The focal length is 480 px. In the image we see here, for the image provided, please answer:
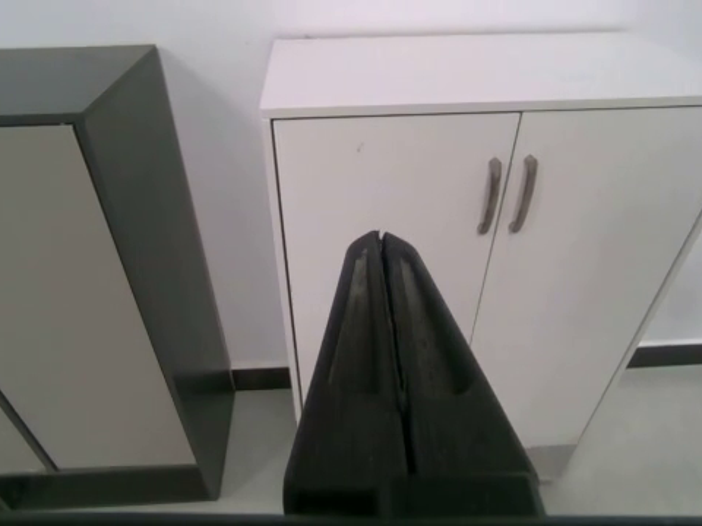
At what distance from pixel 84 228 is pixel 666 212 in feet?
2.137

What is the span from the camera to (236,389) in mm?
1135

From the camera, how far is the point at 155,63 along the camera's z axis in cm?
66.4

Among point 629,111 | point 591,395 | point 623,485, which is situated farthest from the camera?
point 623,485

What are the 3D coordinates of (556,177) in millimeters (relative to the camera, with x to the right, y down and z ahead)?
(219, -92, 532)

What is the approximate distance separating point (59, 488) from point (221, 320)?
441mm

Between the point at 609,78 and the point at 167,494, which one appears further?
the point at 167,494

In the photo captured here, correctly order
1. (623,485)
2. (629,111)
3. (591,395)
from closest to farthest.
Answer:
(629,111) → (591,395) → (623,485)

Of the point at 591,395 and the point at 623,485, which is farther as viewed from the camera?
the point at 623,485

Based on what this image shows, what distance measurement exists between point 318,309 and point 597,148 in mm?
363

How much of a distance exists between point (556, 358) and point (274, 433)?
62.0 centimetres

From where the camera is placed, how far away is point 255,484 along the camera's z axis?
974 millimetres

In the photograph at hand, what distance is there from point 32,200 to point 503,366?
63.8 cm

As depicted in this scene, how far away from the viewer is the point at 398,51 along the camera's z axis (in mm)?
634

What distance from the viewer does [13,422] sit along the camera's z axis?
28.97 inches

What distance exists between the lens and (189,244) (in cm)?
79.1

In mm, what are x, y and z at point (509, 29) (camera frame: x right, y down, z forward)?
(225, -333, 707)

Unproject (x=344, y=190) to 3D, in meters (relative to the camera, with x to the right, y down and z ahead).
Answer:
(-0.008, -0.076, 0.518)

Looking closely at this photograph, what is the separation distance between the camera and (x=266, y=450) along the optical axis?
102.9 centimetres

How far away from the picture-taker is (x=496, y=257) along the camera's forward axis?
1.957ft

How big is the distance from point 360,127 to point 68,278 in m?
0.382

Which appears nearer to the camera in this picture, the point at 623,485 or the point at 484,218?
the point at 484,218

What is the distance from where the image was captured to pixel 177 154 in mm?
742
